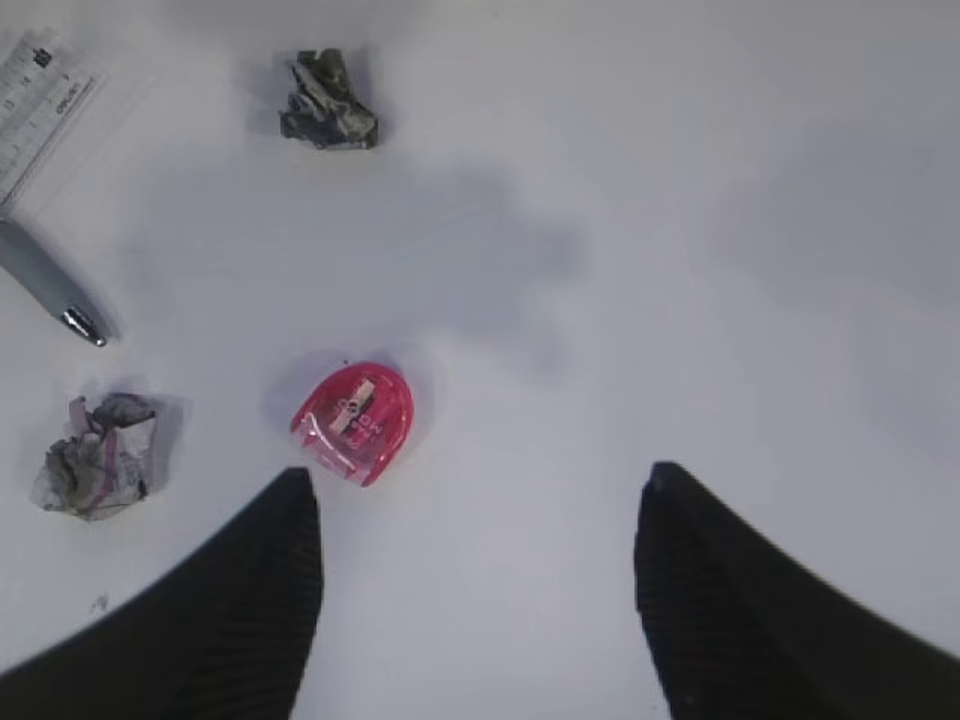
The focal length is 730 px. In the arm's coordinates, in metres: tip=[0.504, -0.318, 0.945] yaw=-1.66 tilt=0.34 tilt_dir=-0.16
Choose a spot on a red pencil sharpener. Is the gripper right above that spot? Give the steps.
Red pencil sharpener: at (351, 426)
Going straight down, the gripper lands at: (456, 363)
Offset right in the picture: about -0.037 m
Offset up in the picture: about -0.020 m
Picture right, in the arm's axes = (cos(yaw), sin(yaw)) = (cos(-1.66), sin(-1.66)) = (-0.089, -0.996)
Picture up, in the arm's axes = (-sin(yaw), cos(yaw)) = (0.996, -0.089)
Move = offset right * picture right + offset up * picture up = -0.037 * (-0.089, -0.996) + (-0.020) * (0.996, -0.089) = (-0.017, 0.039) m
New position = tip + move = (0.504, -0.318) + (-0.017, 0.039) = (0.487, -0.279) m
Length of the move = sqrt((-0.017)^2 + 0.039^2) = 0.043 m
Lined up (within 0.02 m)? 0.043 >= 0.02, so no
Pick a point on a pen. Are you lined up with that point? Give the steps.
Pen: at (24, 258)
Going straight down, the gripper lands at: (456, 363)
Offset right in the picture: about -0.151 m
Offset up in the picture: about 0.039 m
Picture right, in the arm's axes = (cos(yaw), sin(yaw)) = (cos(-1.66), sin(-1.66)) = (-0.089, -0.996)
Picture up, in the arm's axes = (-sin(yaw), cos(yaw)) = (0.996, -0.089)
Move = offset right * picture right + offset up * picture up = -0.151 * (-0.089, -0.996) + 0.039 * (0.996, -0.089) = (0.052, 0.147) m
New position = tip + move = (0.504, -0.318) + (0.052, 0.147) = (0.556, -0.171) m
Length of the move = sqrt(0.052^2 + 0.147^2) = 0.156 m
Lined up (within 0.02 m)? 0.156 >= 0.02, so no
